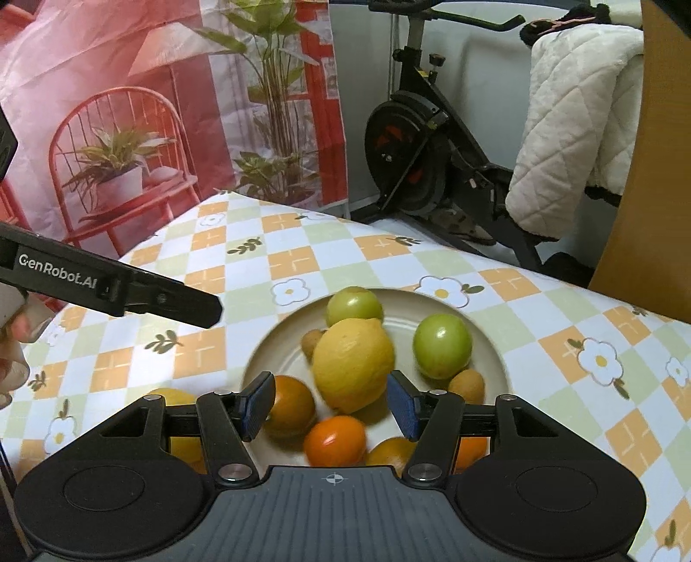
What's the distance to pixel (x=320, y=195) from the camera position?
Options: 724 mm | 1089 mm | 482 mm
1089 mm
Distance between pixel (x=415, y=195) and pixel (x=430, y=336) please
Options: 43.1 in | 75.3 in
43.1 in
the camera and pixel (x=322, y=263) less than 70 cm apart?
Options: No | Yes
Yes
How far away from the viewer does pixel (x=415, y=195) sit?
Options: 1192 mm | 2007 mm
1192 mm
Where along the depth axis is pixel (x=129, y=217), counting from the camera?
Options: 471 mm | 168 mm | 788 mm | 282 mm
788 mm
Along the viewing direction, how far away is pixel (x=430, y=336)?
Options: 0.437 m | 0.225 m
0.225 m
